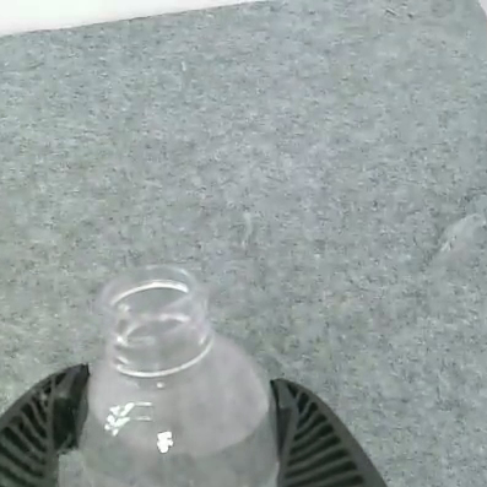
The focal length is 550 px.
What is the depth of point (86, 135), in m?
0.414
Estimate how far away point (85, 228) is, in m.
0.364
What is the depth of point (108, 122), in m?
0.425
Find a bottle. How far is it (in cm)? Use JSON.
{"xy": [178, 442], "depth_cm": 12.2}
